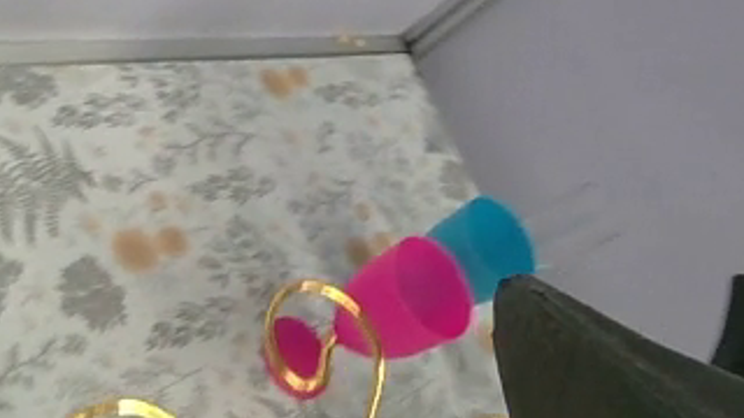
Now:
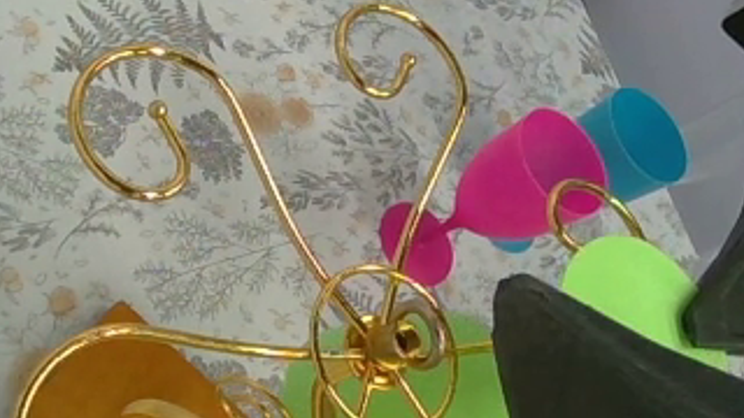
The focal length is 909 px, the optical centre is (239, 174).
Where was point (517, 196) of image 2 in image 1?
[393, 322]
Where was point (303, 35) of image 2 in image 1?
[168, 159]
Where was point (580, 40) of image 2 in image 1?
[422, 119]
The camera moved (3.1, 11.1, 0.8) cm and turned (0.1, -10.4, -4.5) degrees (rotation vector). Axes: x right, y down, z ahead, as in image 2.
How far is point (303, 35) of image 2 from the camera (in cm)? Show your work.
Match in image 1: (168, 159)
Lens distortion: small
Without the rotation = (168, 159) rotated by (-0.1, 10.4, 4.5) degrees = (335, 162)
Disparity in y = 162 - 35 = 127 px
Pixels from centre = 162 - 174 = -12 px
Depth = (focal length · move down - pixels from centre · move ahead) / disparity = (909 · 11.1 - (-12) · 0.8) / 127 = (10089.9 - (-9.6)) / 127 = 10099.5 / 127 = 79.5 cm
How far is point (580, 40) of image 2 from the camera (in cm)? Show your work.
Match in image 1: (422, 119)
Lens distortion: small
Without the rotation = (422, 119) rotated by (-0.1, 10.4, 4.5) degrees = (606, 140)
Disparity in y = 140 - 40 = 100 px
Pixels from centre = 140 - 174 = -34 px
Depth = (focal length · move down - pixels from centre · move ahead) / disparity = (909 · 11.1 - (-34) · 0.8) / 100 = (10089.9 - (-27.2)) / 100 = 10117.1 / 100 = 101.2 cm
